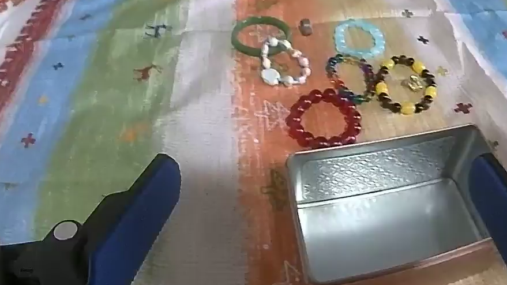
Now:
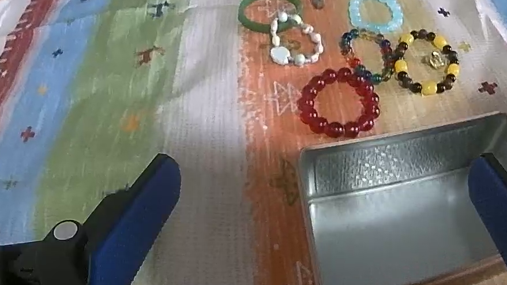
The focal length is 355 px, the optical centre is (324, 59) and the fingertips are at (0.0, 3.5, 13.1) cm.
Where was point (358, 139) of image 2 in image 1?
[343, 146]
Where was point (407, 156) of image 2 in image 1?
[386, 164]
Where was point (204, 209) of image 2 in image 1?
[198, 215]
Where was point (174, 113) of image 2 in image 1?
[171, 126]
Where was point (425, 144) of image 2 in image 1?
[403, 154]
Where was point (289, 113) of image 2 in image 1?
[278, 129]
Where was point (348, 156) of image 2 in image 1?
[332, 163]
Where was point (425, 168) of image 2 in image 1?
[403, 178]
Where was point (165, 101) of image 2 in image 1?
[163, 115]
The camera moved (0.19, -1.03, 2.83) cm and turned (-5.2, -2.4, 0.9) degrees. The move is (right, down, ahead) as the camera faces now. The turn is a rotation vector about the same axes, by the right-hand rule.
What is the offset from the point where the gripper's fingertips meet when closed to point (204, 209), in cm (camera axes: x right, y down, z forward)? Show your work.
Same point in image 1: (198, 215)
Lens distortion: large, but it mostly cancels out here
With the camera's turn undone = (198, 215) rotated by (5.2, 2.4, -0.9) degrees = (221, 178)
Shift in y = 178 - 209 = -31 px
Pixels from centre = 178 - 59 = 119 px
Depth = (focal length * move down - pixels from centre * move ahead) / shift = (355 * (-1.03) - 119 * 2.83) / (-31) = (-365.65 - 336.77) / (-31) = -702.42 / (-31) = 22.7 cm
Right of the camera ≈ -8.6 cm
Down from the camera ≈ 10.7 cm
Offset = (right, down, depth) - fingertips = (-8.6, 10.7, 22.7) - (0.0, 3.5, 13.1) = (-8.6, 7.2, 9.6) cm
Between the fingers? no
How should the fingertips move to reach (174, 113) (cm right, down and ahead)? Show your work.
Same point in image 1: (171, 126)
Lens distortion: too large to triangulate
Depth ≈ 28.6 cm
Right of the camera ≈ -13.0 cm
Down from the camera ≈ 4.6 cm
Offset = (right, down, depth) - fingertips = (-13.0, 4.6, 28.6) - (0.0, 3.5, 13.1) = (-13.0, 1.1, 15.5) cm
Between the fingers? no
